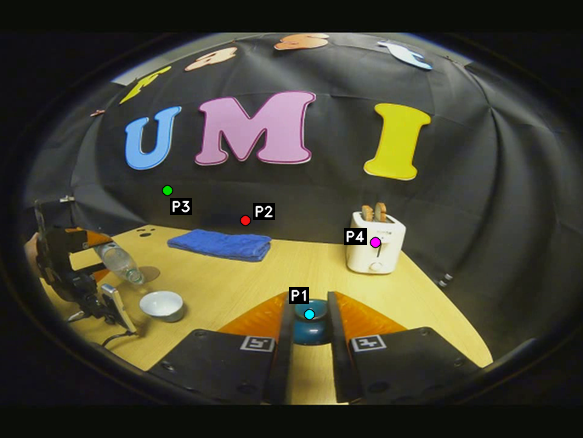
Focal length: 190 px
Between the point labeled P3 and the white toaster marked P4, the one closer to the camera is the white toaster marked P4.
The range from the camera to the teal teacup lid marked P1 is 11 cm.
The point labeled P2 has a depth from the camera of 60 cm.
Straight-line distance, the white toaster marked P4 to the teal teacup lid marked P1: 31 cm.
